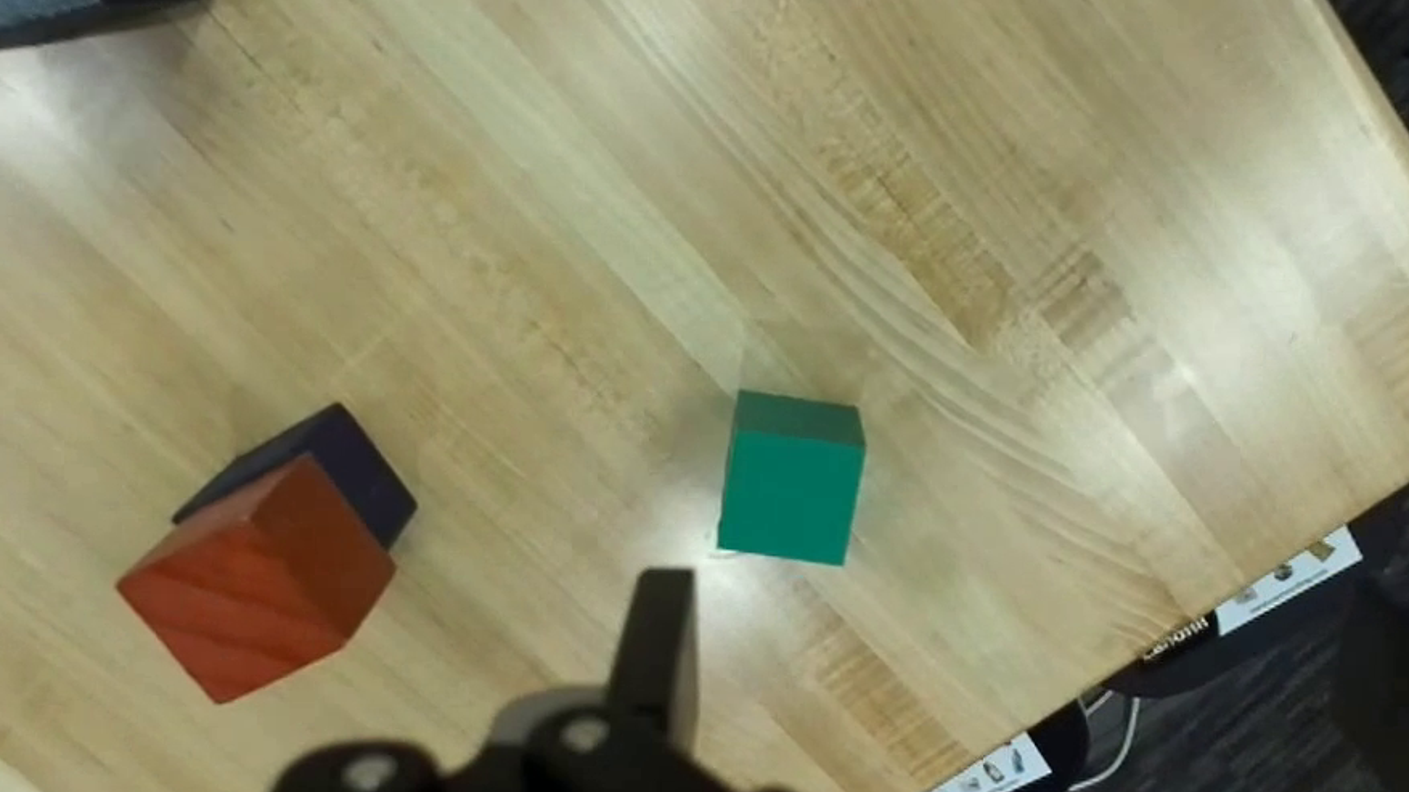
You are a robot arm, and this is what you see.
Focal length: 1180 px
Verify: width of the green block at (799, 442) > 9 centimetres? Nope.
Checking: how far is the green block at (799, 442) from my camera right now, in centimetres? It's 38.7 centimetres away.
